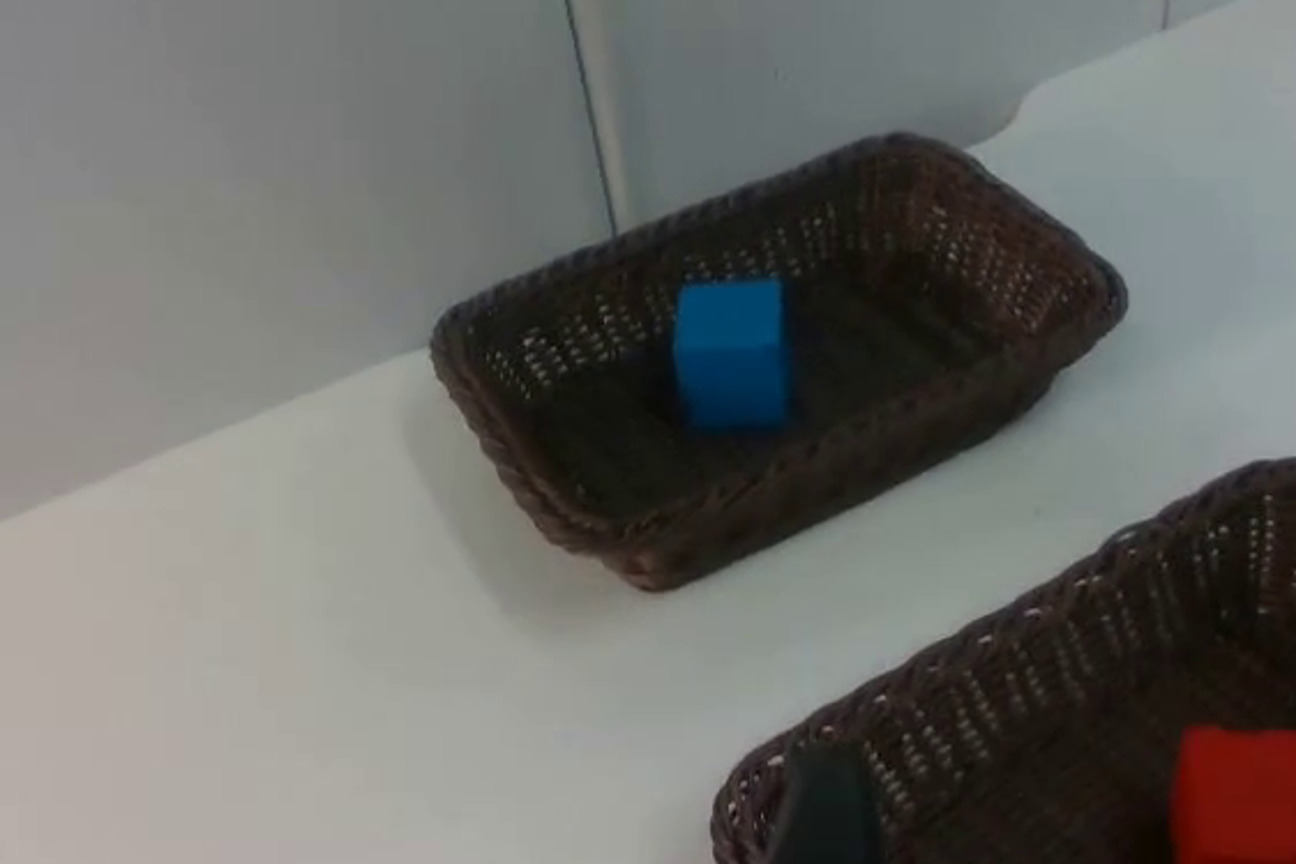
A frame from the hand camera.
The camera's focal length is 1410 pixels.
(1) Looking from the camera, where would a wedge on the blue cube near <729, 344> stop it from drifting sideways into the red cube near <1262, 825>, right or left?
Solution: right
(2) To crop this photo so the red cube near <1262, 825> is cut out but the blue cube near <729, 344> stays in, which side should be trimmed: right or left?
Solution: right
